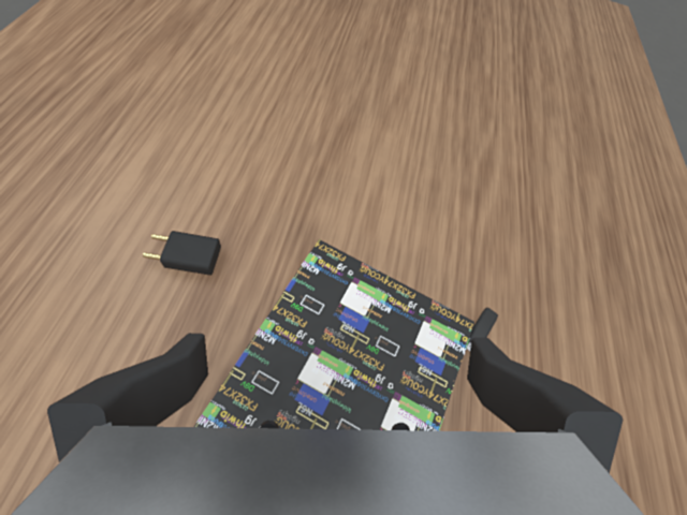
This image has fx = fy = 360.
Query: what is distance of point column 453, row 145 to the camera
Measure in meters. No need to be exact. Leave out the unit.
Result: 0.45
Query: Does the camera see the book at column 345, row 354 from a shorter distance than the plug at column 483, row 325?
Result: yes
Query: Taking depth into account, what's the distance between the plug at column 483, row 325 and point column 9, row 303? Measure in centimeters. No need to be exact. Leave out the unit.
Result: 39
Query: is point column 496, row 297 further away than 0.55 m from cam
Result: no
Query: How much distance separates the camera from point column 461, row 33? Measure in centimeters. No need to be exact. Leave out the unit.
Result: 58
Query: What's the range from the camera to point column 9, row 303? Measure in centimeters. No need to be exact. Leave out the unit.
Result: 28
